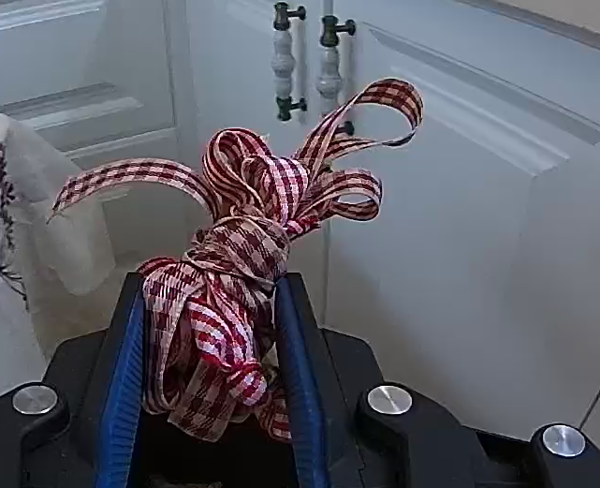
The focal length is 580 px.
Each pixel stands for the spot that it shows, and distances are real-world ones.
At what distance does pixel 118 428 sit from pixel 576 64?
0.292 meters

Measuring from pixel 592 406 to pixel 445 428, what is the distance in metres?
0.328

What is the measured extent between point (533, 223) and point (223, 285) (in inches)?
11.29

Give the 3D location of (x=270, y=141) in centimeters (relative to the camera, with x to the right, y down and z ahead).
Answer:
(-3.4, -11.8, 66.2)

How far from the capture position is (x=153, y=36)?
0.799 metres

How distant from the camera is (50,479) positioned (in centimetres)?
6.5

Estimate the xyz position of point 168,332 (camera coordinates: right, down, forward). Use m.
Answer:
(-0.024, 0.017, 0.105)

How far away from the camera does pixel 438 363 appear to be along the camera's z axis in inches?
19.37

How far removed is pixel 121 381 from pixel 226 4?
65.9 cm

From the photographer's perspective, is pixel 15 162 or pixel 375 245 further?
pixel 375 245

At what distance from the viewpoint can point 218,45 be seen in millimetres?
723

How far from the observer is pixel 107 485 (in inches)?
2.66

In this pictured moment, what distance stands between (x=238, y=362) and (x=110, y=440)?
1.36 inches

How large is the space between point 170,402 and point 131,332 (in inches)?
0.75

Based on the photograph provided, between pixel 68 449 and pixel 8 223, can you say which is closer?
pixel 68 449

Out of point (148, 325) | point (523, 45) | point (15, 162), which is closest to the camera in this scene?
point (148, 325)

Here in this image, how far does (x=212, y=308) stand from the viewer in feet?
0.359

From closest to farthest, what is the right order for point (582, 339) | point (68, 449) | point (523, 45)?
point (68, 449) → point (523, 45) → point (582, 339)

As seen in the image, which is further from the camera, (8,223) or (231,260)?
(8,223)

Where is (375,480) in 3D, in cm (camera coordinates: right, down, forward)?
(1.1, 3.1, 7.1)

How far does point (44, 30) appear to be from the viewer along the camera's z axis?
0.711 meters

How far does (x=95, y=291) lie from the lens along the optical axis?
60.6 centimetres

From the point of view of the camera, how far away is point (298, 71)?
543 millimetres
